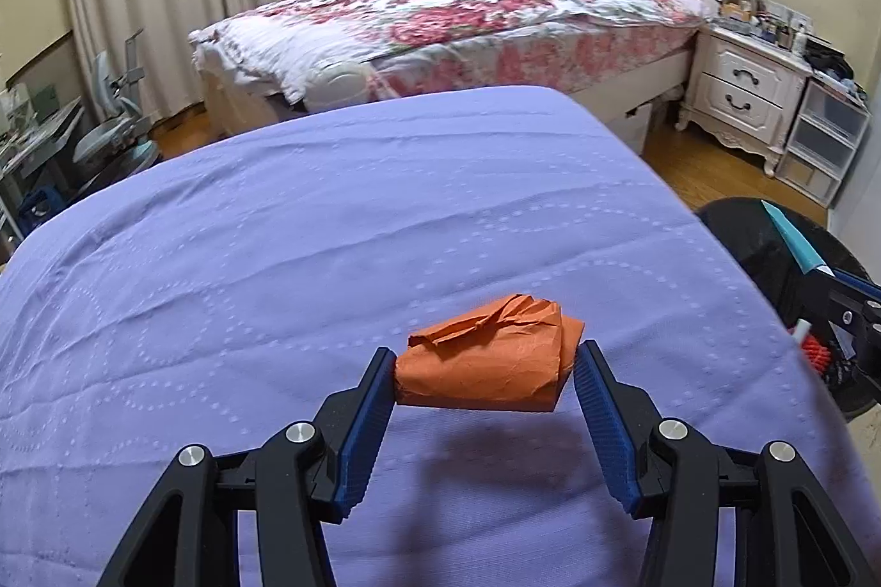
Length of the orange paper located at (506, 354)? (in m) Leave out the unit.

0.051

Who's closer to the camera, the orange paper located at (506, 354) or the purple bedspread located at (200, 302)?

orange paper

